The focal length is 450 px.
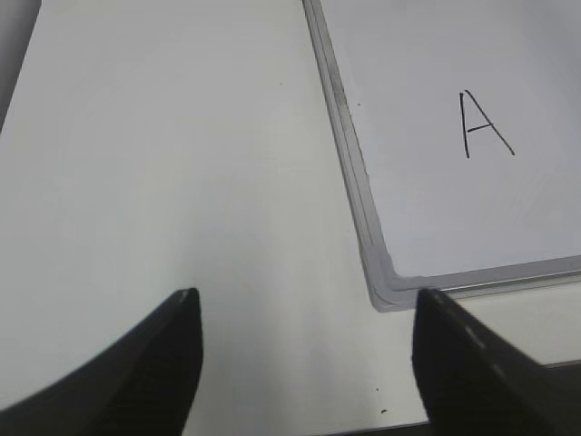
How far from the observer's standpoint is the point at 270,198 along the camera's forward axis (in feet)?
1.327

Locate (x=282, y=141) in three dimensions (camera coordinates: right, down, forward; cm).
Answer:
(-0.8, -6.1, 43.9)

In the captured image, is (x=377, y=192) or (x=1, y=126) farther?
(x=1, y=126)

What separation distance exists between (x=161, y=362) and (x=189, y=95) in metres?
0.429

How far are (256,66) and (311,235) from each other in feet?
0.731

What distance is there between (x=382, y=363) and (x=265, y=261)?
120 mm

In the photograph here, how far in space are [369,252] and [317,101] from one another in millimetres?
181

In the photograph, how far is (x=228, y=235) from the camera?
15.27 inches

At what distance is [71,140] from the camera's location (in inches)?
18.26

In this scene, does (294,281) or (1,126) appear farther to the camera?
(1,126)

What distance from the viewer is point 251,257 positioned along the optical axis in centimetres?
37.4

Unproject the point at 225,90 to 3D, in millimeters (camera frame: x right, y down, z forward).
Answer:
(-70, -122, 484)

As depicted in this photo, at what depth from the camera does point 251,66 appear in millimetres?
500

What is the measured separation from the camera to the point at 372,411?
0.305m

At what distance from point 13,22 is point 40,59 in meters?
0.097

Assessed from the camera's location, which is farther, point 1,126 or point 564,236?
point 1,126

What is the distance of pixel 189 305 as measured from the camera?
107 millimetres

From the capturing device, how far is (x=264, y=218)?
15.51 inches

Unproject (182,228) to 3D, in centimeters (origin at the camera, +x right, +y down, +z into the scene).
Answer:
(-9.5, 2.2, 39.6)

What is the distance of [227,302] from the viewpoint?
35.5 cm

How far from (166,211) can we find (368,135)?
20.2 centimetres
